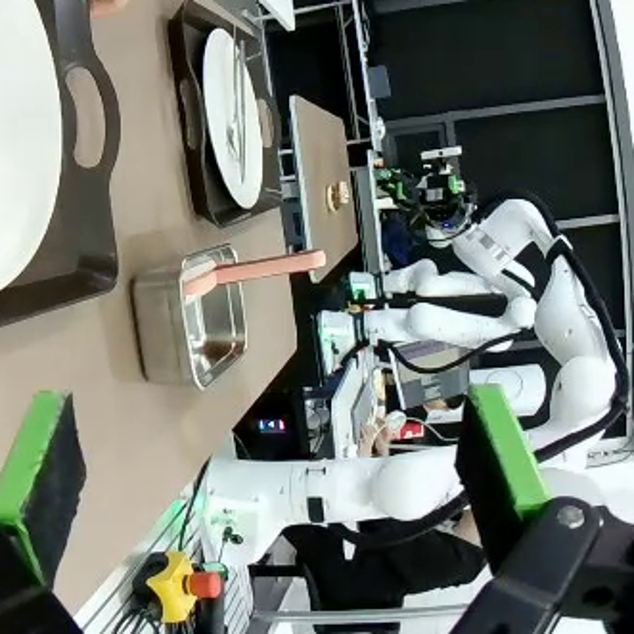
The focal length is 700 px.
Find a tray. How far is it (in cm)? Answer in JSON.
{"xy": [192, 22], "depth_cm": 89.1}
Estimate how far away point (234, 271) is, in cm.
68.0
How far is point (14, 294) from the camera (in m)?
0.44
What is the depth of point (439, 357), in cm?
228.6
